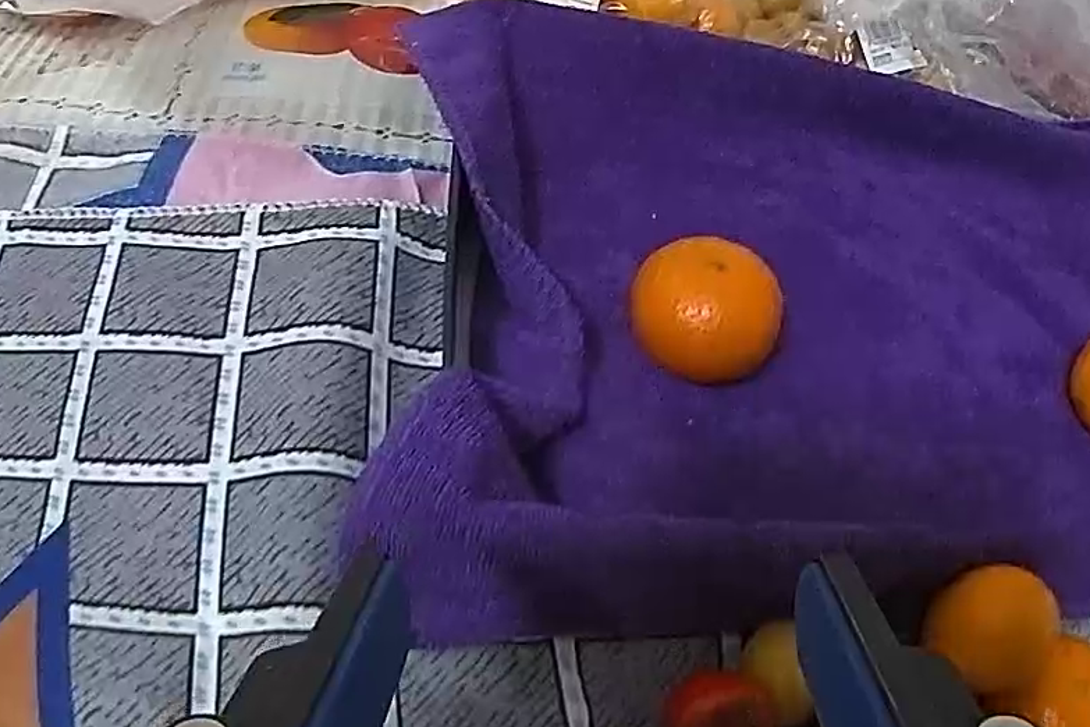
With x growing to the right, is centre_x minus the purple towel located at (948, 249)'s x less than zero?
(1) yes
(2) no
=> (1) yes
The purple towel located at (948, 249) would end up on which side, left or right, if the picture were turned through 180°?
(1) right
(2) left
=> (2) left
